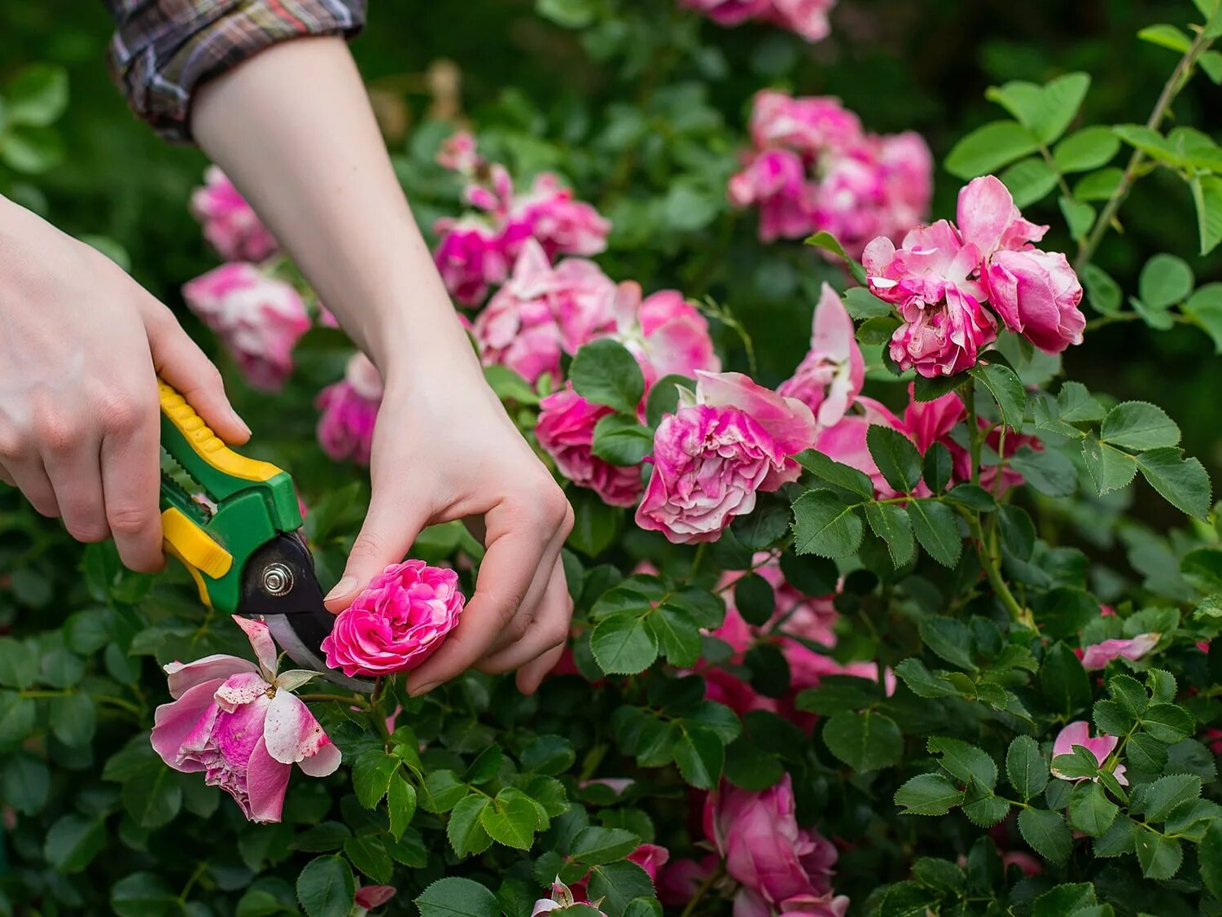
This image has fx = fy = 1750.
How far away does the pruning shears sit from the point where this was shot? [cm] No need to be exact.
71 cm
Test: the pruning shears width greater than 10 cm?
nope
